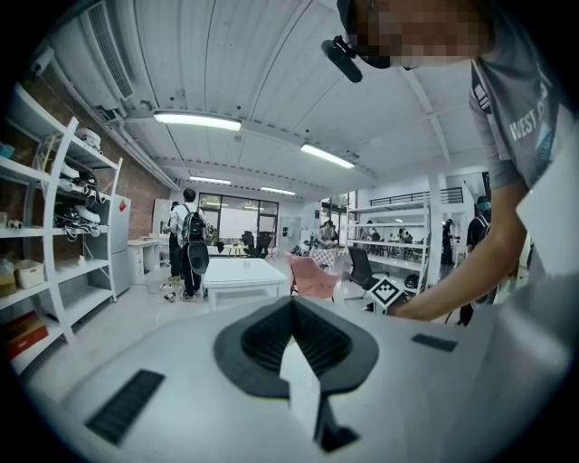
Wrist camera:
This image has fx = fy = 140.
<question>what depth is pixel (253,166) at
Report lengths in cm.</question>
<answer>It's 292.0 cm away.</answer>
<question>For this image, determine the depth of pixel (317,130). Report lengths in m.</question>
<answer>Maybe 1.655 m.</answer>
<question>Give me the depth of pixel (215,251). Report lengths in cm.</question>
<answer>403.3 cm or so.</answer>
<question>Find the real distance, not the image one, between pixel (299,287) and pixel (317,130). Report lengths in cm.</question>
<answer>Roughly 208.4 cm in a straight line.</answer>
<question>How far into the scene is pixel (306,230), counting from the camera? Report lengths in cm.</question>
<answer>447.6 cm, roughly.</answer>
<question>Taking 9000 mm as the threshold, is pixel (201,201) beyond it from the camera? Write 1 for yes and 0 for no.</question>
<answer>0</answer>
